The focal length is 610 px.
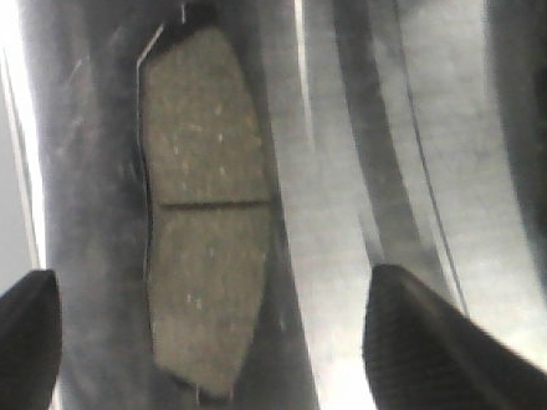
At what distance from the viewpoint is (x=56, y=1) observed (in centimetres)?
16.8

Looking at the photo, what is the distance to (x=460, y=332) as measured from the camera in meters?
0.09

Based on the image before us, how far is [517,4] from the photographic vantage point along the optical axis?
19.0 centimetres

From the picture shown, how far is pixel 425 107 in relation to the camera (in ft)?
0.63

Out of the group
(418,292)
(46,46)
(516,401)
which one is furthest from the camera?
(46,46)

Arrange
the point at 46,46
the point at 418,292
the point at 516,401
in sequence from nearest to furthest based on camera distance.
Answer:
1. the point at 516,401
2. the point at 418,292
3. the point at 46,46

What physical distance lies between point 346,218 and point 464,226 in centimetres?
3.8

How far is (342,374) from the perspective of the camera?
0.663ft

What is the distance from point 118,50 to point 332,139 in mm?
70

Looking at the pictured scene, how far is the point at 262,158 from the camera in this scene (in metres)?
0.19

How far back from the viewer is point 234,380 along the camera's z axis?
19.9 centimetres

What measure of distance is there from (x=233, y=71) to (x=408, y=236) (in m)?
0.07

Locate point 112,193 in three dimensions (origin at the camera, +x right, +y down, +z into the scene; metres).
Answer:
(-0.048, -0.003, 0.179)

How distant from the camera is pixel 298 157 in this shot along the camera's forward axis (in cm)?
18.9

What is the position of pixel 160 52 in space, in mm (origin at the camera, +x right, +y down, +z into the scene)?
(-32, -44, 172)

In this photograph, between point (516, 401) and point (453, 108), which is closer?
point (516, 401)

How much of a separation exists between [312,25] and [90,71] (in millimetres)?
68

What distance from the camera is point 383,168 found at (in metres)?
0.19

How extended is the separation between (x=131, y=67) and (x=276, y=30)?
4.5cm

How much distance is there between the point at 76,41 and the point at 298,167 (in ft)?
0.25

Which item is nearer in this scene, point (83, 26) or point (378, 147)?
point (83, 26)

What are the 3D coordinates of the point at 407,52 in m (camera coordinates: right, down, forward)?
(0.041, -0.047, 0.189)

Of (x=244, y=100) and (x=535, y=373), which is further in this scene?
(x=244, y=100)
